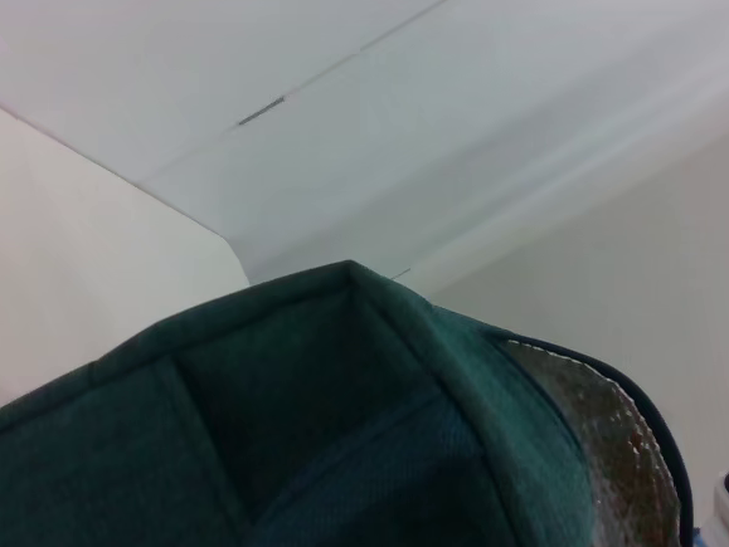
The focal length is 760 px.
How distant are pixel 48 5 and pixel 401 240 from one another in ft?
2.457

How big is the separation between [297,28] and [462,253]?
881 millimetres

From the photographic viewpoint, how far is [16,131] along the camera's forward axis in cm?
48.3

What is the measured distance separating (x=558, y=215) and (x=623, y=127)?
34.8cm

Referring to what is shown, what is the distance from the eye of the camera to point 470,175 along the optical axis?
1.001 metres

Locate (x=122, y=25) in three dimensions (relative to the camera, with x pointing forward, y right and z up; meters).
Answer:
(0.456, -0.143, 0.147)

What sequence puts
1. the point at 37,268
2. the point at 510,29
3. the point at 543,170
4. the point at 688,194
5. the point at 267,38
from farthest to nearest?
the point at 688,194
the point at 543,170
the point at 510,29
the point at 267,38
the point at 37,268

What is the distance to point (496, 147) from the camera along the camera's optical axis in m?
0.951

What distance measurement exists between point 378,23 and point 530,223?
0.881 meters

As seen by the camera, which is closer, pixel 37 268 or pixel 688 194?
pixel 37 268

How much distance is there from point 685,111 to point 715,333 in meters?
0.514

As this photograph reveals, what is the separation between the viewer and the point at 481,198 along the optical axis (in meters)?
1.117

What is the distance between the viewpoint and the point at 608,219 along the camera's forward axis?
1.537 m

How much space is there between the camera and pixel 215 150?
641 mm

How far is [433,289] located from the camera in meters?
1.547

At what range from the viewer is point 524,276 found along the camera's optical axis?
155.6 centimetres

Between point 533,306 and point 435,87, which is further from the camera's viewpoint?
point 533,306

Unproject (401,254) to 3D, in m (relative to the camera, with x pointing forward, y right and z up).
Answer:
(1.195, 0.057, 0.030)

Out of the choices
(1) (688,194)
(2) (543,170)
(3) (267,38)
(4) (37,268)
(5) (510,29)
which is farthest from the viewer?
(1) (688,194)

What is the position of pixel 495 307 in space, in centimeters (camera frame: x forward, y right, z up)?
(156.3, 26.6, -6.9)

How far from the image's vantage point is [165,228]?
0.666 metres

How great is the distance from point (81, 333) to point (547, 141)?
0.740 m

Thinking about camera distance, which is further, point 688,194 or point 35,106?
point 688,194
